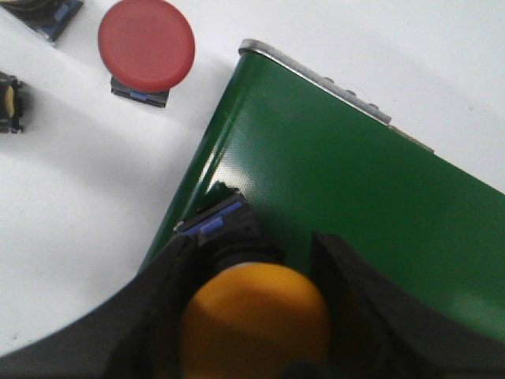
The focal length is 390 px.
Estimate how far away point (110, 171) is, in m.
0.228
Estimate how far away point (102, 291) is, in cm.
23.2
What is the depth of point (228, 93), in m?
0.180
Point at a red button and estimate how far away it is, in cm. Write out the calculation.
Pixel: (146, 39)
Edge pixels: (99, 46), (194, 46)
Span in the image = 194 - 99 = 95 px
True span ≈ 3.8 cm
Distance = focal length * true span / span in the image = 390 * 3.8 / 95 = 15.6 cm
